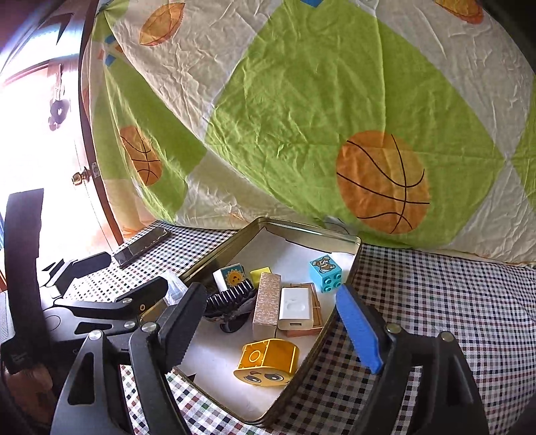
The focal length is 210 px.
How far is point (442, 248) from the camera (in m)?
0.270
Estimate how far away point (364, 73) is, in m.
0.190
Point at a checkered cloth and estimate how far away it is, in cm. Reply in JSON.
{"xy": [334, 393], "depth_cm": 15.0}
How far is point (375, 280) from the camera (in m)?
0.277
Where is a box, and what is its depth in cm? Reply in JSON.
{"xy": [267, 307], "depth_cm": 20.8}
